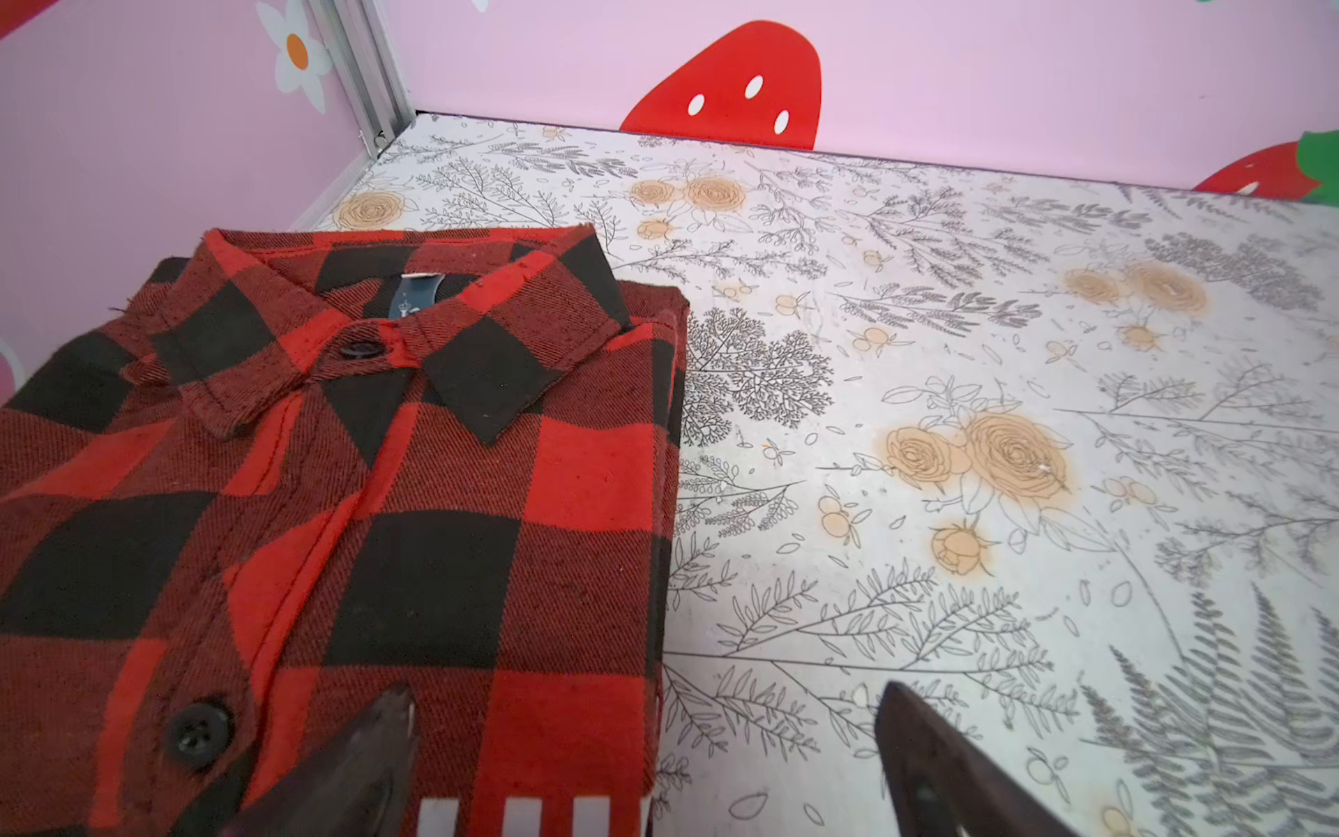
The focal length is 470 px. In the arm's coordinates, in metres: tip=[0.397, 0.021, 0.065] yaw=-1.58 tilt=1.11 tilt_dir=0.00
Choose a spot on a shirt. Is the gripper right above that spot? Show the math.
Shirt: pixel (323, 501)
Spot straight below the gripper: (652, 711)
Offset right in the picture ~ -0.090 m
Offset up in the picture ~ 0.046 m
Picture right, in the arm's axes = (cos(yaw), sin(yaw)) = (cos(-1.58), sin(-1.58)) = (-0.009, -1.000)
Picture up, in the arm's axes = (-sin(yaw), cos(yaw)) = (1.000, -0.009)
Move = offset right * picture right + offset up * picture up = -0.090 * (-0.009, -1.000) + 0.046 * (1.000, -0.009) = (0.047, 0.090) m
Target = tip + move = (0.397, 0.021) + (0.047, 0.090) = (0.444, 0.111) m
Distance to move = sqrt(0.047**2 + 0.090**2) = 0.102 m
Lined up (within 0.02 m)? 0.102 >= 0.02, so no
